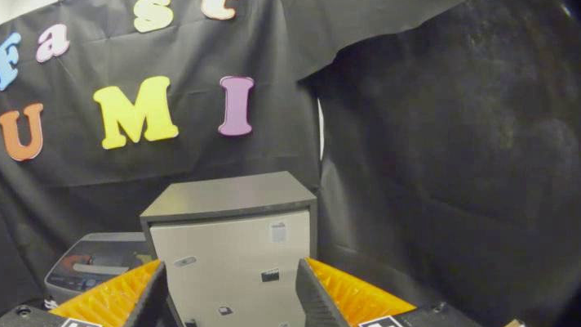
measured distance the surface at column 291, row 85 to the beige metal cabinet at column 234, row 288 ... 32 in.
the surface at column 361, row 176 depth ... 37 in.
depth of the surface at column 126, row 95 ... 32 in.
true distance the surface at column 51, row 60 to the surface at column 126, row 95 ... 17 in.
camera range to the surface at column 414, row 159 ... 26 in.
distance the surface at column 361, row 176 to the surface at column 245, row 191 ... 19 in.
